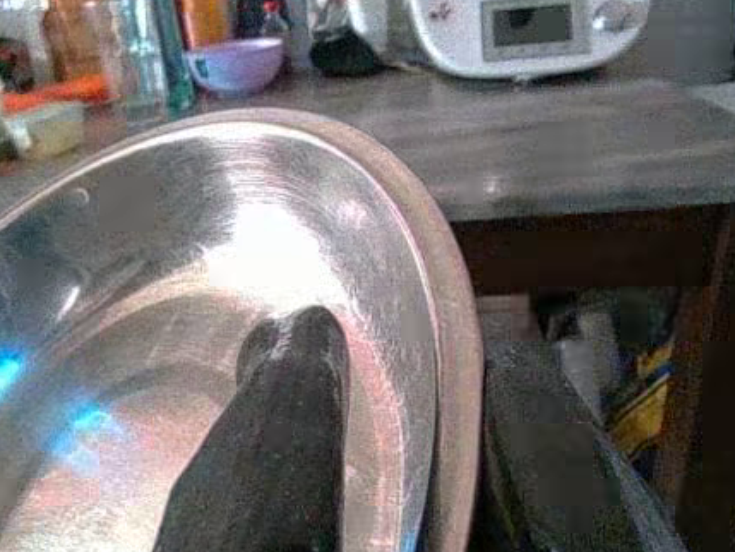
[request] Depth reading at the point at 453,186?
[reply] about 52.3 centimeters
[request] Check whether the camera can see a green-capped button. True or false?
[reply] false
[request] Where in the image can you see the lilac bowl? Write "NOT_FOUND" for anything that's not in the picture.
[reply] 233,67
